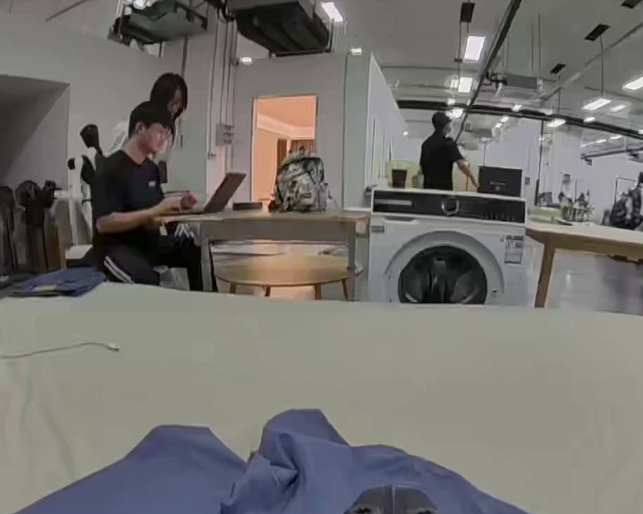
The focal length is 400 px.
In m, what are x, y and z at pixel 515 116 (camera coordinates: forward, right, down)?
(7.176, 3.814, -3.009)

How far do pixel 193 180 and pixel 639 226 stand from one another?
7.195 meters

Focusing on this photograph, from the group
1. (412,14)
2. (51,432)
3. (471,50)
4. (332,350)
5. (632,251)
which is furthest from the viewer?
(412,14)

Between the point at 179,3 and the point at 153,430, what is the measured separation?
618.0 centimetres

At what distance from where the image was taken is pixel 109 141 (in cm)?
509.3

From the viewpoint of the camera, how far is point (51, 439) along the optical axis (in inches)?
16.16

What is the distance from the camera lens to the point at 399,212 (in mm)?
1448

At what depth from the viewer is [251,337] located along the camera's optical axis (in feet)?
2.495

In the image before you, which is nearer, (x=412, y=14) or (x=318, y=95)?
(x=318, y=95)

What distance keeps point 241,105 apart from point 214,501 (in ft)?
23.168

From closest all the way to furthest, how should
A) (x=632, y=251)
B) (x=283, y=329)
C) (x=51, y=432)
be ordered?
1. (x=51, y=432)
2. (x=283, y=329)
3. (x=632, y=251)

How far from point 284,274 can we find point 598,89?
8.381 m

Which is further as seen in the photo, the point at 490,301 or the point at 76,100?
the point at 76,100

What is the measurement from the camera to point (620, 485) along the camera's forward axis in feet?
0.954

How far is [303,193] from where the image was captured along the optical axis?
68.67 inches

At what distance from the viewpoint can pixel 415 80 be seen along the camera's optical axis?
312.09 inches

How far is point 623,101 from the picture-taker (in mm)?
6205

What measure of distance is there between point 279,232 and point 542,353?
1.276m

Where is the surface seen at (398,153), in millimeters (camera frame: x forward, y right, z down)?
(8218, 1569, -2235)

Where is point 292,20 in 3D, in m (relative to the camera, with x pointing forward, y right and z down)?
(5.022, -0.524, -3.319)

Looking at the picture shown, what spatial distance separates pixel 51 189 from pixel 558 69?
927.4cm

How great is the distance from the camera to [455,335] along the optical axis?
75.7cm

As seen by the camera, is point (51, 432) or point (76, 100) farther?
point (76, 100)
